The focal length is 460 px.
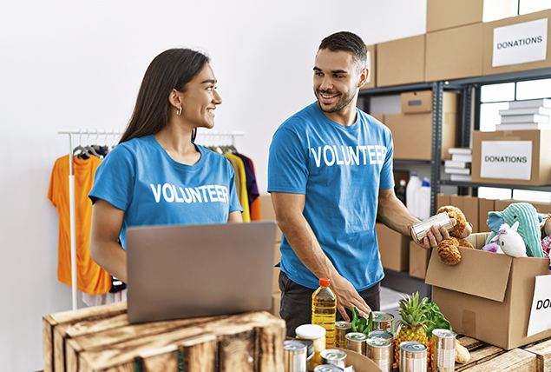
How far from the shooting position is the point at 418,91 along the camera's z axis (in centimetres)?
339

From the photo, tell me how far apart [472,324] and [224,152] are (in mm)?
1979

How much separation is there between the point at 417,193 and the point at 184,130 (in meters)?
2.53

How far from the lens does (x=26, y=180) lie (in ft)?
8.64

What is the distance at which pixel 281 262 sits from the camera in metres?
1.63

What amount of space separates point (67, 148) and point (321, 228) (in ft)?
6.32

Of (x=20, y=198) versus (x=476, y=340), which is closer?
(x=476, y=340)

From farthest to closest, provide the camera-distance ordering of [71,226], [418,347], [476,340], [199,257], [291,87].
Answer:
1. [291,87]
2. [71,226]
3. [476,340]
4. [418,347]
5. [199,257]

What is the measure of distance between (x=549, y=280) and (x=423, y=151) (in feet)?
6.73

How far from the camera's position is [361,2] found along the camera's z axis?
4027 mm

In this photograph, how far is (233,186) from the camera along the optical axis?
1.36 metres

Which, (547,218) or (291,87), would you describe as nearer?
(547,218)

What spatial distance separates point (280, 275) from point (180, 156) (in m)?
0.61

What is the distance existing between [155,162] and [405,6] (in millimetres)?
3566

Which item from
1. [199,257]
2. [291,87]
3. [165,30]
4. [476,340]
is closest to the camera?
[199,257]

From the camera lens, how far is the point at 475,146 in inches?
115

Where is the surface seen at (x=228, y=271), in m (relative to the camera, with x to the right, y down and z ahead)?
(-0.08, 0.15, 0.79)

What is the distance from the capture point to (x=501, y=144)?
2752mm

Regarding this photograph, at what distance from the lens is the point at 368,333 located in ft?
3.67

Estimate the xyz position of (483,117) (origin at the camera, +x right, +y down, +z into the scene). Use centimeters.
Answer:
(152, -50, 331)

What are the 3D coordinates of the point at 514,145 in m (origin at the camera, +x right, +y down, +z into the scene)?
(1.41, -0.24, 2.67)

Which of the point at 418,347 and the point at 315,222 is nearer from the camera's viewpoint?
the point at 418,347

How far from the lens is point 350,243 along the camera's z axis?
4.95 ft
